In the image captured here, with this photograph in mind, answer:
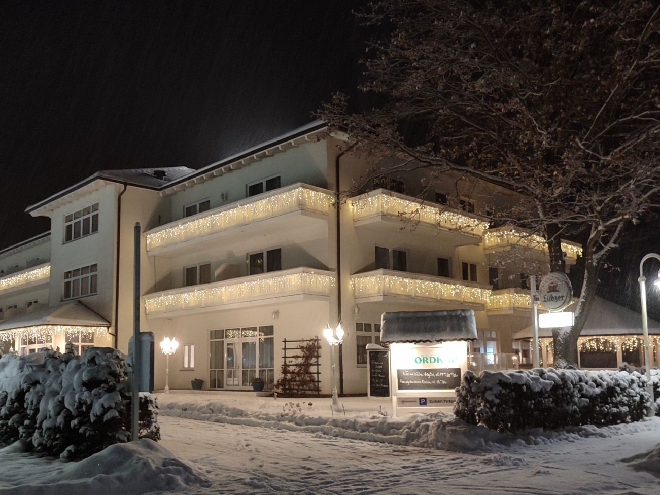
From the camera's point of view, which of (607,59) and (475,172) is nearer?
(607,59)

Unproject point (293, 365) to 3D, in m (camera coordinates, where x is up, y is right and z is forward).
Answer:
(-4.32, -1.32, 24.80)

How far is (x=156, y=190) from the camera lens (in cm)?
3238

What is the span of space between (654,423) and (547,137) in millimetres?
7017

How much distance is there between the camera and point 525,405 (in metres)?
12.8

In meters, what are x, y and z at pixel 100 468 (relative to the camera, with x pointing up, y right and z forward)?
(-2.81, -2.91, 8.54)

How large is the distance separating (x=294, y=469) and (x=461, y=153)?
1346 centimetres

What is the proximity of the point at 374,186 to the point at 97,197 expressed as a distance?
14.2m

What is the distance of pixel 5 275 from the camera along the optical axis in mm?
41944

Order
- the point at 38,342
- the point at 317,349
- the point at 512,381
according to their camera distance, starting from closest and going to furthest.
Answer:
1. the point at 512,381
2. the point at 317,349
3. the point at 38,342

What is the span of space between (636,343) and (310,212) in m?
16.6

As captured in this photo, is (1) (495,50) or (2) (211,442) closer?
(2) (211,442)

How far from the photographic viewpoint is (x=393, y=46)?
699 inches

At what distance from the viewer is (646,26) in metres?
15.1

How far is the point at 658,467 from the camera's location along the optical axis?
380 inches

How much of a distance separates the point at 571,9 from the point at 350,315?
42.2 ft

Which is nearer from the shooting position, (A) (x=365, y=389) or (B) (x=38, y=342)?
(A) (x=365, y=389)

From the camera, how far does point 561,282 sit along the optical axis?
16.7m

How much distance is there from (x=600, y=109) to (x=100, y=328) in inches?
889

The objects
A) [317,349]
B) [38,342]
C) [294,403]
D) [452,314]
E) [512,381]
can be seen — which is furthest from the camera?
[38,342]

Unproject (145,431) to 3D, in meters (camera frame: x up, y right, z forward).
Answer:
(-3.07, -3.07, 11.22)

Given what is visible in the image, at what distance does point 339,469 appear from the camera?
10067 mm

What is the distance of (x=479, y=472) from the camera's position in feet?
31.8
